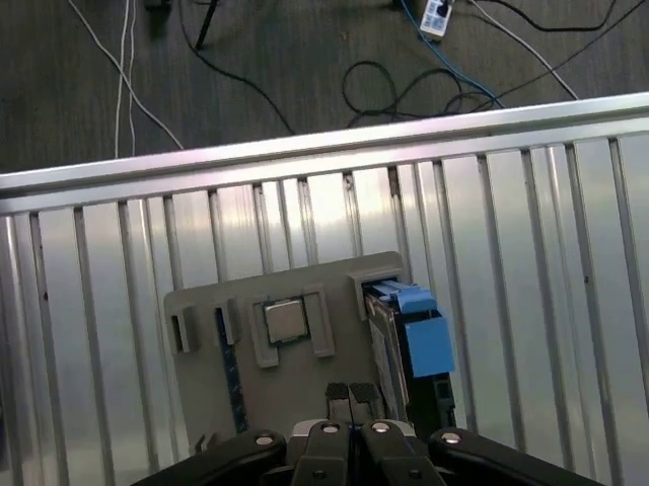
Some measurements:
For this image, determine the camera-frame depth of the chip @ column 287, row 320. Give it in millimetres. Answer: ~332 millimetres.
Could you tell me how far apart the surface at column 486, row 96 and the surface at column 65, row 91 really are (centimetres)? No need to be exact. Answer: ~127 centimetres.
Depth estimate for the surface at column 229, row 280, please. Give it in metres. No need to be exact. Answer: ~0.34 metres.
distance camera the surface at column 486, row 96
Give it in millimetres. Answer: ~1205 millimetres.
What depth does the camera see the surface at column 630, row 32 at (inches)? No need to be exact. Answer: ~48 inches.
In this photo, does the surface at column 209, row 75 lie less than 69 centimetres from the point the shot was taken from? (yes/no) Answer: No.
